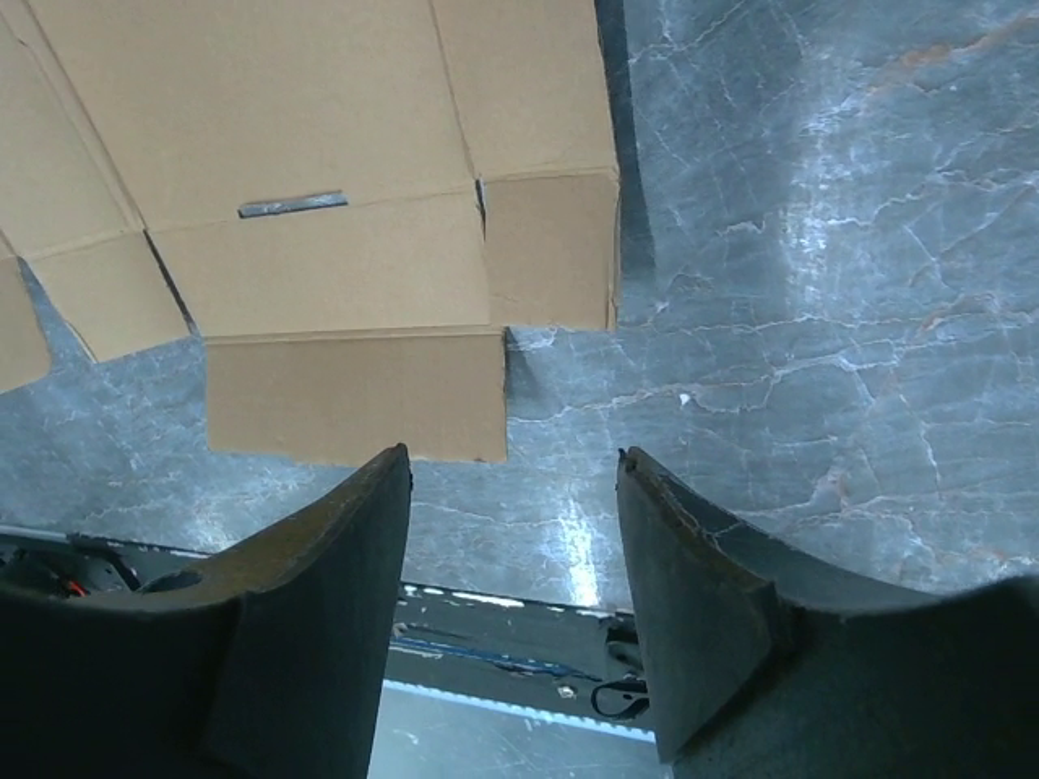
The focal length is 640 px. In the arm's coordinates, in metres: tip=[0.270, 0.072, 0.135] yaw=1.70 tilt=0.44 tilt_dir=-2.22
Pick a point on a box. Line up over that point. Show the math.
Box: at (369, 185)
Where the gripper would land: (614, 269)
Offset right in the image ~ -0.105 m
Offset up in the image ~ 0.023 m
Image right, in the arm's axes = (cos(yaw), sin(yaw)) = (cos(1.70), sin(1.70)) = (-0.129, 0.992)
Image up, in the arm's axes = (-sin(yaw), cos(yaw)) = (-0.992, -0.129)
Move = offset right * image right + offset up * image up = -0.105 * (-0.129, 0.992) + 0.023 * (-0.992, -0.129) = (-0.009, -0.107) m
Target = tip + move = (0.270, 0.072) + (-0.009, -0.107) = (0.261, -0.035) m
Length of the move = sqrt((-0.009)**2 + (-0.107)**2) = 0.107 m
Lined up before the move (within 0.02 m)? 0.107 >= 0.02, so no
